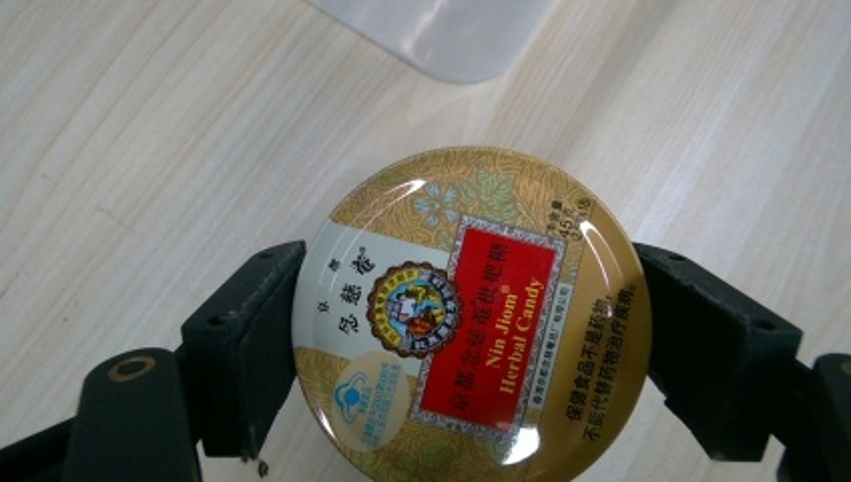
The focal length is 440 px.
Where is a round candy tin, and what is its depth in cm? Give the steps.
Location: (470, 316)
Edge pixels: (294, 314), (649, 314)
Size in pixels = 649 − 294 = 355 px
Actual size ≈ 6.7 cm
Depth = focal length × actual size / size in pixels = 440 × 6.7 / 355 = 8.3 cm
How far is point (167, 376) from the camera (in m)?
0.061
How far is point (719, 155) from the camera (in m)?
0.184
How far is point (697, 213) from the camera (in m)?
0.180
